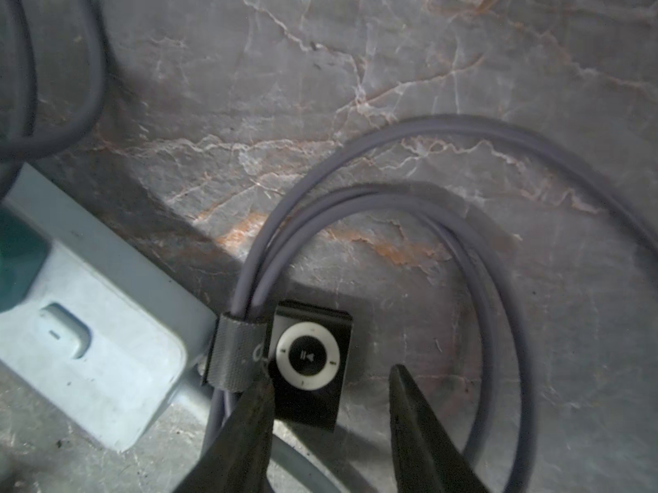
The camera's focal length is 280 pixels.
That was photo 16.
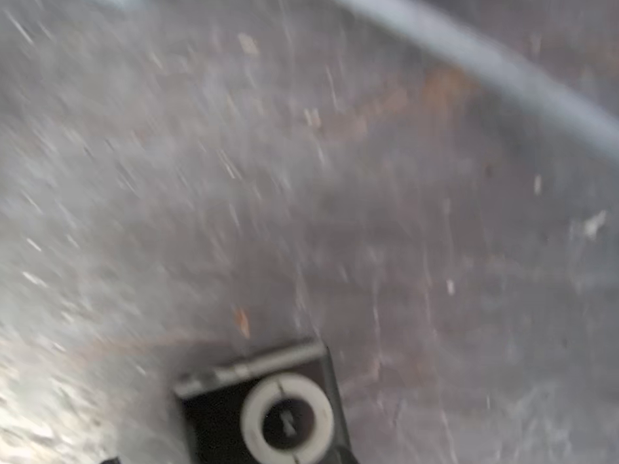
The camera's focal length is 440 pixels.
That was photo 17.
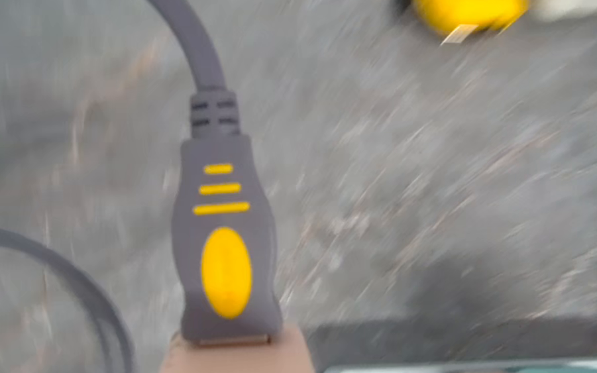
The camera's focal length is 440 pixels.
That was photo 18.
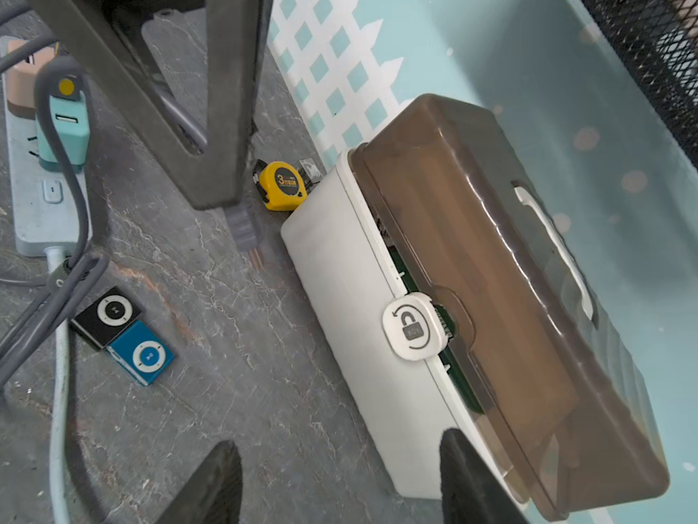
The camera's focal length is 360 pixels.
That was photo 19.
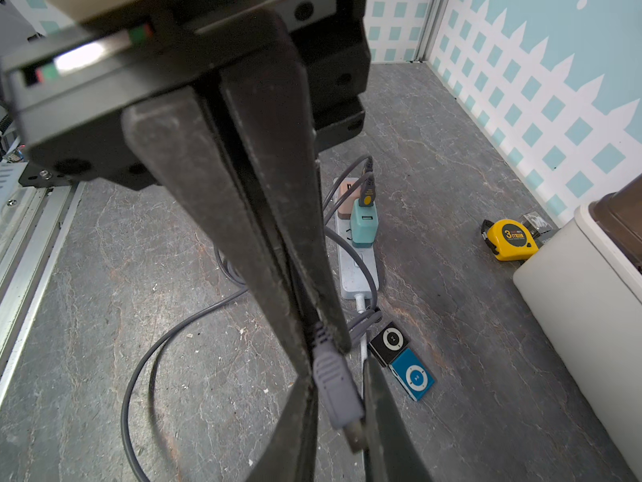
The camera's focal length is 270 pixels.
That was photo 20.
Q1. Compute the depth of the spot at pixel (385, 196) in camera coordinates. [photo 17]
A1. Approximately 0.126 meters.

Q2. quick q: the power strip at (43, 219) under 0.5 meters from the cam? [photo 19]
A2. Yes.

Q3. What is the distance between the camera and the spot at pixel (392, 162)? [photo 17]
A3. Approximately 0.126 meters.

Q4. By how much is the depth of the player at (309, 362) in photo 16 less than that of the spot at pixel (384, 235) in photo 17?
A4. 0.027 meters.

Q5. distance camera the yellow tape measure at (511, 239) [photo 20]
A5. Approximately 0.360 meters.

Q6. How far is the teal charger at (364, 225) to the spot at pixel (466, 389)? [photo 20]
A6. Approximately 0.197 meters.

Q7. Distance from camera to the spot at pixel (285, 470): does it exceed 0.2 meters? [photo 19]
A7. Yes.

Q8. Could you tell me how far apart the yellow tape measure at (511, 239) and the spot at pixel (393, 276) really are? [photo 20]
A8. Approximately 0.174 meters.

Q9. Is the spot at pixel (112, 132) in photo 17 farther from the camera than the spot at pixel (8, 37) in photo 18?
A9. No.

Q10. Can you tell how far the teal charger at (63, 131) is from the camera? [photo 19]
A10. Approximately 0.234 meters.

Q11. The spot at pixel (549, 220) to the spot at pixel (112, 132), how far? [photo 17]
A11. Approximately 0.121 meters.

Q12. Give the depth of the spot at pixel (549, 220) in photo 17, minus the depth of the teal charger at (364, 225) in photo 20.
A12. -0.170 meters.

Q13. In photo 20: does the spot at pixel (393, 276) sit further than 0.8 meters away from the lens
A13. No.

